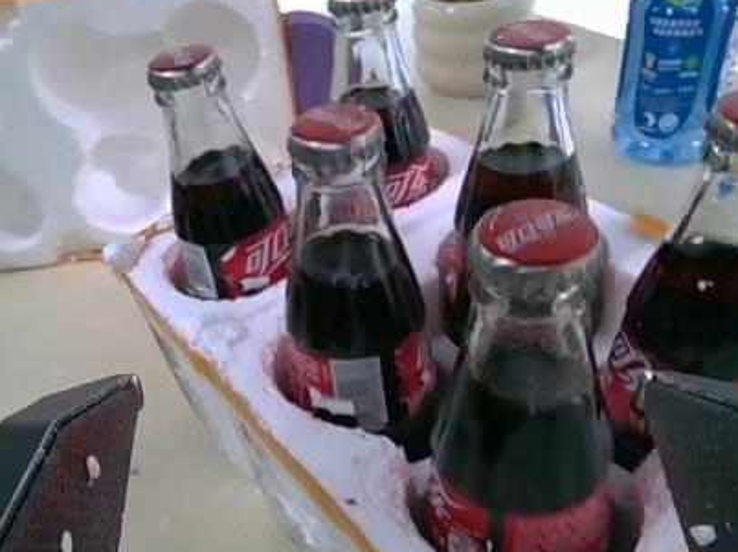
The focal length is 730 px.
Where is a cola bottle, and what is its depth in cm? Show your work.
Pixel: (232, 228)
Endpoints: (205, 46), (236, 296)
Span in the image = sqrt((236 - 205)^2 + (296 - 46)^2) = 252 px
Actual span: about 9.6 cm
Depth = focal length * actual span / span in the image = 730 * 9.6 / 252 = 27.8 cm
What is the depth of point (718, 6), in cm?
45.0
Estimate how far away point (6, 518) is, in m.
0.064
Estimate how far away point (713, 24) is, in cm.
45.7
